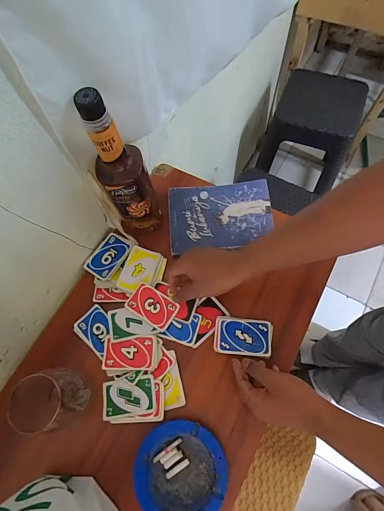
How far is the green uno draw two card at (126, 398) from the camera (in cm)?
46.5
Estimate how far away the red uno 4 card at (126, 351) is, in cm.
48.6
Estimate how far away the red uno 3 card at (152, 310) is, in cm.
51.1
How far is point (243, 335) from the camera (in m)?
0.476
